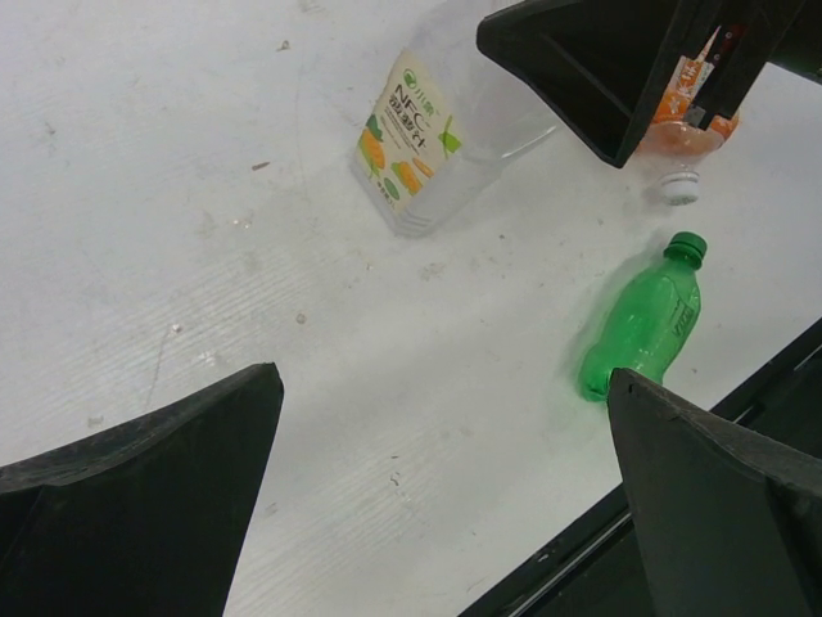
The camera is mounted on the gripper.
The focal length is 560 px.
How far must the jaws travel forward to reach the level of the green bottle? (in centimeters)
18.7
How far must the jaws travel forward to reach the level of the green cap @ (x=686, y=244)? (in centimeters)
25.4
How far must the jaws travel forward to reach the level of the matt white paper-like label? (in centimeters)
17.7
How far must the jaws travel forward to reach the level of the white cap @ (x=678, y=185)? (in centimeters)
28.8
